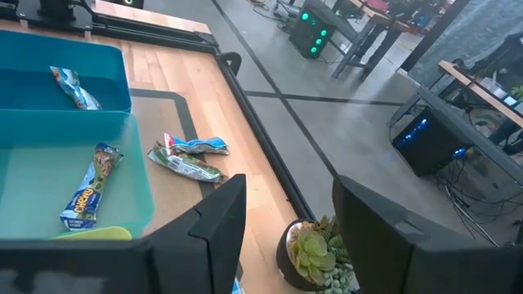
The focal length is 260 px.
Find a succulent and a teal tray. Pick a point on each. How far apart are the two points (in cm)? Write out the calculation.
Succulent: pixel (313, 258), depth ≈ 34.7 cm
Teal tray: pixel (50, 139), depth ≈ 37.9 cm
Difference in the image plane ≈ 41.1 cm
Depth difference = 37.9 - 34.7 = 3.2 cm
Distance = sqrt(difference in the image plane^2 + depth difference^2) = sqrt(41.1^2 + 3.2^2) = 41.2 cm
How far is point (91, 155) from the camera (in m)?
0.399
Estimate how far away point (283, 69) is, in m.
3.141
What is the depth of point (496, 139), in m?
2.492
